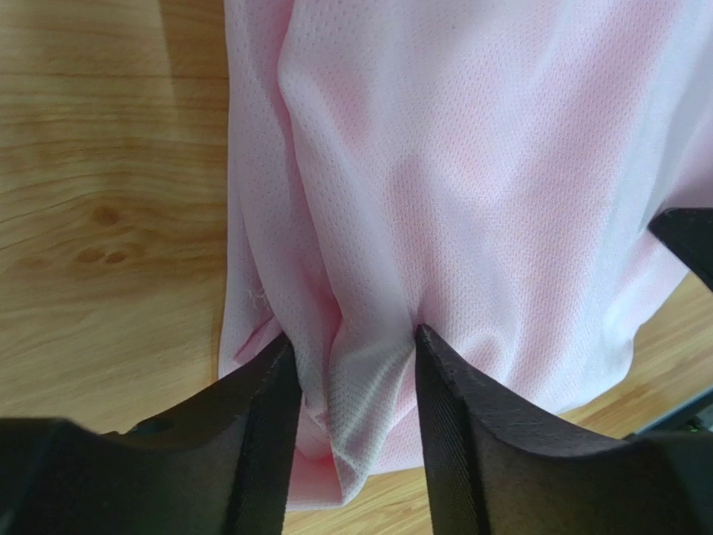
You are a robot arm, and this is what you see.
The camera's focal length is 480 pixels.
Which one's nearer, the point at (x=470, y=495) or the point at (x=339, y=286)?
point at (x=470, y=495)
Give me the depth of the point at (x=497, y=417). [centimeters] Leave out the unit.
7.7
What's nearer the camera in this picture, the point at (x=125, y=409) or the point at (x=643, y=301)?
point at (x=125, y=409)
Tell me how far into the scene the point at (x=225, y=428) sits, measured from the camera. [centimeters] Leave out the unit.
7.0
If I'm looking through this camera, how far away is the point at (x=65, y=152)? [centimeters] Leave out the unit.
10.1
